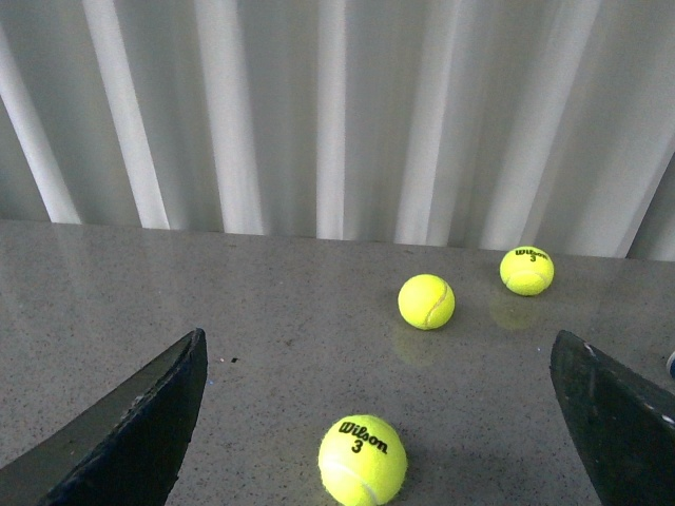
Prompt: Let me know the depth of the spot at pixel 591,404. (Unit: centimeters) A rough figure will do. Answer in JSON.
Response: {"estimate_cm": 9}

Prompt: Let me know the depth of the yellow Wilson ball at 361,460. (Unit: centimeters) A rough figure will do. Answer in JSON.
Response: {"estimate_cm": 30}

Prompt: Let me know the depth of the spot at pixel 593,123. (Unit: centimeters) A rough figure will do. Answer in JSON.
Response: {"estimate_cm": 59}

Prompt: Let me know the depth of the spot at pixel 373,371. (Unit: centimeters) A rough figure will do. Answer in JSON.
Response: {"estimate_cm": 45}

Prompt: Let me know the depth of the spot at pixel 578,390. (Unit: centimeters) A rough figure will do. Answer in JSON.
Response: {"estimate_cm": 9}

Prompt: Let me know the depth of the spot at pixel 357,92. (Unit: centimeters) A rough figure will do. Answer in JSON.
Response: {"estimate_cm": 57}

